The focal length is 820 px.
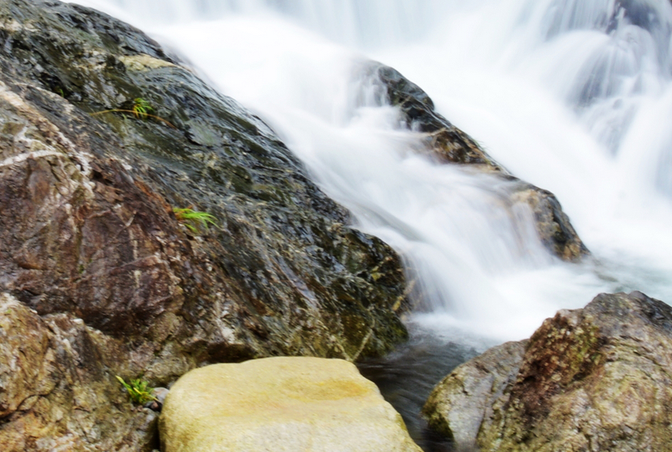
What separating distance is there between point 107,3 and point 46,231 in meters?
6.93

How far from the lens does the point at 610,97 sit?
9.31 metres

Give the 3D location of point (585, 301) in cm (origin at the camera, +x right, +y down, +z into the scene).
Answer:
(197, 60, 637)

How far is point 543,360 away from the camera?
4099mm

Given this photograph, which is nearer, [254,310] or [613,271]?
[254,310]

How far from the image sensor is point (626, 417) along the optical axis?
364 cm

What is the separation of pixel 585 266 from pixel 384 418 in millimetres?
4130

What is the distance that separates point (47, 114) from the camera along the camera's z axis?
4.18 meters

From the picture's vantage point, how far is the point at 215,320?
13.8 ft

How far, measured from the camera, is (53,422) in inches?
135

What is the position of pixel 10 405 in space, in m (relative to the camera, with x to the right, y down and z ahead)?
(-1.29, 0.71, 3.37)

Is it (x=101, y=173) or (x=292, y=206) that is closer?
(x=101, y=173)

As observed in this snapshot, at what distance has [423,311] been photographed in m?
5.83

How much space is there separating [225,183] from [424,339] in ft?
5.57

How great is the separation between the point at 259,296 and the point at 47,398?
142 cm

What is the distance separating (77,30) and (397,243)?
2.97 metres

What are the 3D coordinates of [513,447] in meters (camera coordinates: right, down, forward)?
(0.85, 1.05, 3.90)

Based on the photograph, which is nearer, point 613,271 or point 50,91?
point 50,91

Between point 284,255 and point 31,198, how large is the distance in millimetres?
1789

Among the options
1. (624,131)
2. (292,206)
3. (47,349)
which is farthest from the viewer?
(624,131)

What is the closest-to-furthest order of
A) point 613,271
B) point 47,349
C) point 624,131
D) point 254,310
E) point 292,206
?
point 47,349 → point 254,310 → point 292,206 → point 613,271 → point 624,131

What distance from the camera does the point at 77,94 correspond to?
5.55 metres

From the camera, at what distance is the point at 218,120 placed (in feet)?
20.5
